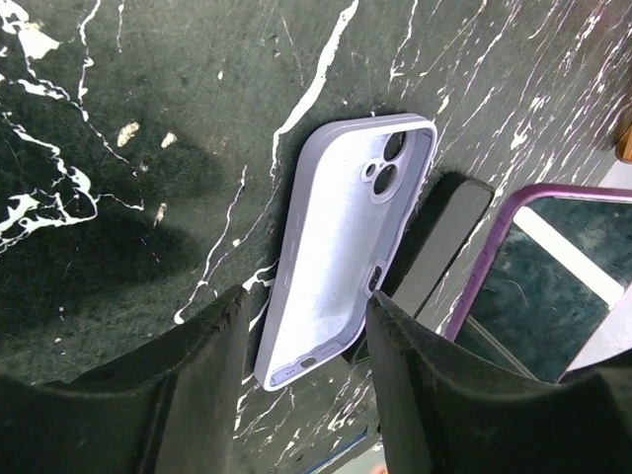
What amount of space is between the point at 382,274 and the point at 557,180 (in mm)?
341

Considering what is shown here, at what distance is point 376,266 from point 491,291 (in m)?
0.080

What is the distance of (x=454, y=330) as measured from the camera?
7.37 inches

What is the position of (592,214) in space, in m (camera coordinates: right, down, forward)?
(0.103, -0.008, 0.158)

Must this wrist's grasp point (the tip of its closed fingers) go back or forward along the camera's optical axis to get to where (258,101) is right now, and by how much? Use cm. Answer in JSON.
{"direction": "back", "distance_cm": 2.0}

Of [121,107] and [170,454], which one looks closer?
[170,454]

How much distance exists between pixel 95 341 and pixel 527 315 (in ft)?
0.562

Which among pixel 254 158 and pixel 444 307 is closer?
pixel 254 158

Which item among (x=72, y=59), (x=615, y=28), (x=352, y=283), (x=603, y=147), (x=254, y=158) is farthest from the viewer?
(x=603, y=147)

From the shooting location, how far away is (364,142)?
176 mm

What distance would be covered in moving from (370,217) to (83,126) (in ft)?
0.476

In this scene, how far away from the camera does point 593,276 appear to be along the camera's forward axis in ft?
0.578

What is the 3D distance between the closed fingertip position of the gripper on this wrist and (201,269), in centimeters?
3.9

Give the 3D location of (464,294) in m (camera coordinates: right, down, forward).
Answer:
(0.062, 0.024, 0.178)

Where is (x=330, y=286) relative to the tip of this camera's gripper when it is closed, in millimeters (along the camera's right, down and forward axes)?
(11, 8, 83)

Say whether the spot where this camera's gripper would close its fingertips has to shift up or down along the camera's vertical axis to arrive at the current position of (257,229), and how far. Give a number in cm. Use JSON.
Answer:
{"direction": "up", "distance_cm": 2.2}

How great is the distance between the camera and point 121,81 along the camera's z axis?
0.099 metres

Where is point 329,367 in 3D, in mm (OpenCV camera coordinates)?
(10, 95, 310)

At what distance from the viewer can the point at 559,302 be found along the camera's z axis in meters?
0.183

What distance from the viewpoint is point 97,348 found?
14.1cm

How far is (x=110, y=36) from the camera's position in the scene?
0.092 meters

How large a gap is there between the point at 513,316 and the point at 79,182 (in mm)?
172

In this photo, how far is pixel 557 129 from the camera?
1.201 feet

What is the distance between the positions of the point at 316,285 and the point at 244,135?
10.5cm

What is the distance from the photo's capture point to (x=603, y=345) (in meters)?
0.746

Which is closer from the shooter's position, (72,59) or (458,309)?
(72,59)

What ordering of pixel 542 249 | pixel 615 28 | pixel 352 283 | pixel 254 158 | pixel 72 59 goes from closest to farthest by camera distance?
pixel 72 59
pixel 254 158
pixel 542 249
pixel 352 283
pixel 615 28
